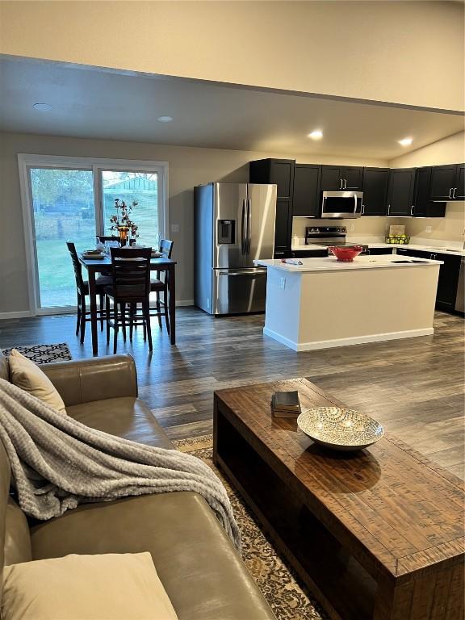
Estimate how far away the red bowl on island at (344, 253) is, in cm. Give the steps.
Opposite edges: (330, 251), (362, 250)
True size ≈ 35.5 cm
Size in pixels = √((362 − 330)² + (251 − 250)²) = 32 px
Focal length ≈ 460 px
Depth = focal length × true size / size in pixels = 460 × 35.5 / 32 = 510.3 cm
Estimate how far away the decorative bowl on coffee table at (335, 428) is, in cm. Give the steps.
Opposite edges: (297, 419), (383, 436)
True size ≈ 36.0 cm
Size in pixels = √((383 − 297)² + (436 − 419)²) = 88 px
Depth = focal length × true size / size in pixels = 460 × 36.0 / 88 = 188.2 cm
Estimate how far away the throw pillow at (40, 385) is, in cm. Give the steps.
Opposite edges: (7, 361), (64, 403)
True size ≈ 29.2 cm
Size in pixels = √((64 − 7)² + (403 − 361)²) = 71 px
Depth = focal length × true size / size in pixels = 460 × 29.2 / 71 = 189.2 cm
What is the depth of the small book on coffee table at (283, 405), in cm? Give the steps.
Opposite edges: (270, 404), (300, 404)
True size ≈ 13.9 cm
Size in pixels = 300 − 270 = 30 px
Depth = focal length × true size / size in pixels = 460 × 13.9 / 30 = 213.1 cm
